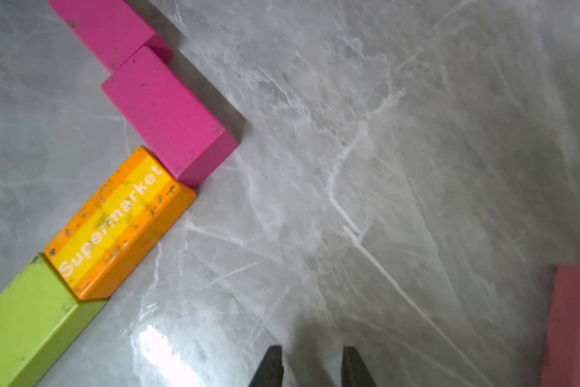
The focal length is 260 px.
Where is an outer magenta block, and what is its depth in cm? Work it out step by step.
Location: (112, 30)
Opposite edges: (89, 49), (131, 8)
Apparent span = sqrt((131 - 89)**2 + (49 - 8)**2) = 59 px
True span ~ 2.7 cm
Distance = focal length * true span / apparent span = 260 * 2.7 / 59 = 11.9 cm
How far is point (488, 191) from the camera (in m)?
0.111
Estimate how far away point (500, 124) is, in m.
0.115
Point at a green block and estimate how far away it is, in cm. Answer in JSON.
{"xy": [35, 317], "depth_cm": 10.2}
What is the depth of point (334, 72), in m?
0.127
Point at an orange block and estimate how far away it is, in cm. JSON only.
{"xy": [138, 203], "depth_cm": 10.7}
